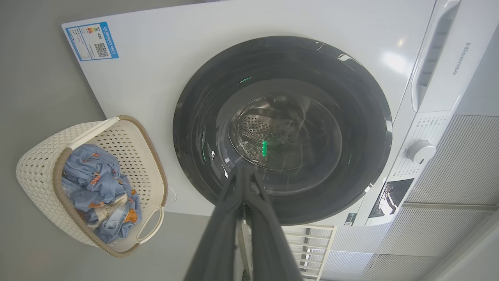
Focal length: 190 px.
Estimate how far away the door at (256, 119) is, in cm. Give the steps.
Actual size ≈ 44.1 cm
Opposite edges: (180, 96), (386, 159)
Size in pixels = √((386 - 180)² + (159 - 96)²) = 215 px
Depth = focal length × actual size / size in pixels = 190 × 44.1 / 215 = 39.0 cm
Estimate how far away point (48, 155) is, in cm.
29.5
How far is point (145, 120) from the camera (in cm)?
46.4
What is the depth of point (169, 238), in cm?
80.8
